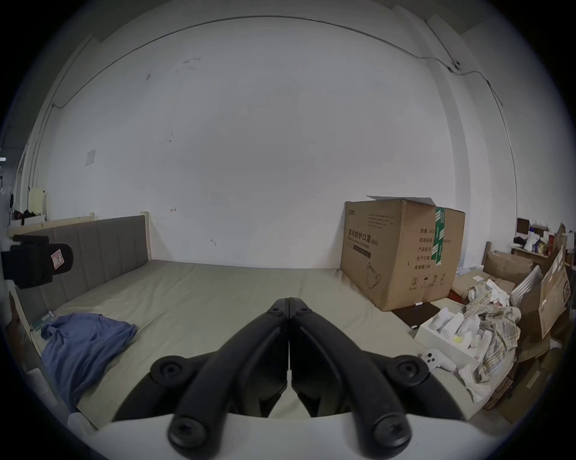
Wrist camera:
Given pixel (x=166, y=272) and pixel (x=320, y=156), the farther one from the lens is pixel (x=320, y=156).
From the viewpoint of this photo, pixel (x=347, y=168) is 111.8 centimeters away.
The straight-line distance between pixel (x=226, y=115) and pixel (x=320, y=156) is 75.9 centimeters.
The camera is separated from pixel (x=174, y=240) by 110.3 centimeters.
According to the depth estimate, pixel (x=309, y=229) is 116.6 centimeters from the camera.
